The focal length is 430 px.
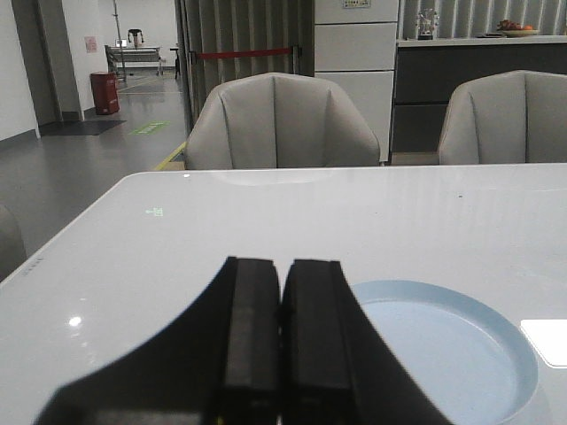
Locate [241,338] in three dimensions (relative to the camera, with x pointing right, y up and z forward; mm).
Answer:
(-8, -28, 83)

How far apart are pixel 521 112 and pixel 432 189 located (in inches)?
17.92

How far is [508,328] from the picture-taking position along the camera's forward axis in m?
0.392

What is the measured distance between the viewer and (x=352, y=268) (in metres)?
0.519

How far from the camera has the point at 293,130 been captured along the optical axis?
116.2cm

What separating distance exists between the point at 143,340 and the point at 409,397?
1.258 feet

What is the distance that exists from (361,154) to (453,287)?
63.4 cm

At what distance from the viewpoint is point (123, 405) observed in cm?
6.1

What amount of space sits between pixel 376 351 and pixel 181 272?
473 millimetres

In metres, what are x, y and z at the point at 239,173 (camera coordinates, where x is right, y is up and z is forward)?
(-0.093, 0.040, 0.908)

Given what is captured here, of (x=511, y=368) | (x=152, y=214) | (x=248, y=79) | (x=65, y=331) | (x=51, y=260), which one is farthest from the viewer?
(x=248, y=79)

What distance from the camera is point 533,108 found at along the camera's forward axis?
1054mm

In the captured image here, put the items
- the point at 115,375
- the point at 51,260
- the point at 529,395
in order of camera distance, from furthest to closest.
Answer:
1. the point at 51,260
2. the point at 529,395
3. the point at 115,375

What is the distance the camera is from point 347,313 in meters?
0.091

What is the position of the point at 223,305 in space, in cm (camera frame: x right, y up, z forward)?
(-1.3, -2.4, 9.2)

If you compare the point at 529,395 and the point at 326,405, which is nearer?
the point at 326,405

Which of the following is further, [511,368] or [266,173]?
[266,173]

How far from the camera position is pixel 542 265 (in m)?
0.512

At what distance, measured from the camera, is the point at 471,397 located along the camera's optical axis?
33.0 cm

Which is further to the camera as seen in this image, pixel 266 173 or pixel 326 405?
pixel 266 173

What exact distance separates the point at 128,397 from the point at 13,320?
0.470 meters

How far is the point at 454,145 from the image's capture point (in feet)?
3.254
